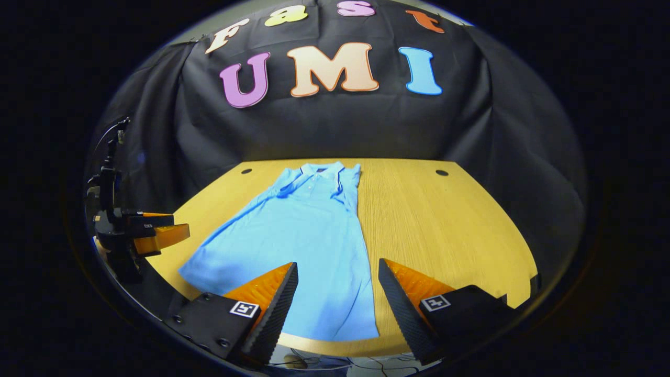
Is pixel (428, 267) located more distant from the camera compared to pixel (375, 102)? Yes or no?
no
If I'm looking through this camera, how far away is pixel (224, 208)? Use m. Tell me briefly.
About 0.455 metres from the camera.
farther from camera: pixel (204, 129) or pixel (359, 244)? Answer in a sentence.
Pixel (204, 129) is deeper.
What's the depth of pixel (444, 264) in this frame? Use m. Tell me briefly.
Somewhere near 0.243 metres.
